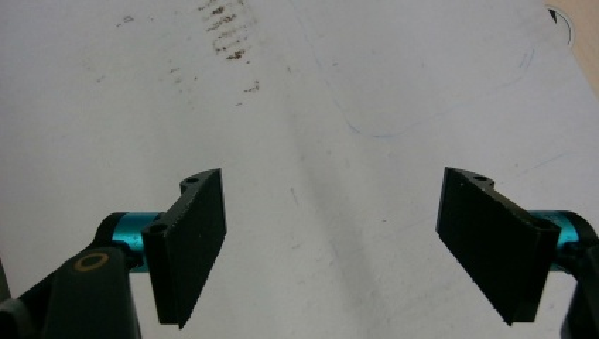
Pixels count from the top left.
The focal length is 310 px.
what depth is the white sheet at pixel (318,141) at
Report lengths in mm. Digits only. 253
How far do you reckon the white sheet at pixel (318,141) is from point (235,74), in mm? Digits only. 92
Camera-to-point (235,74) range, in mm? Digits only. 261
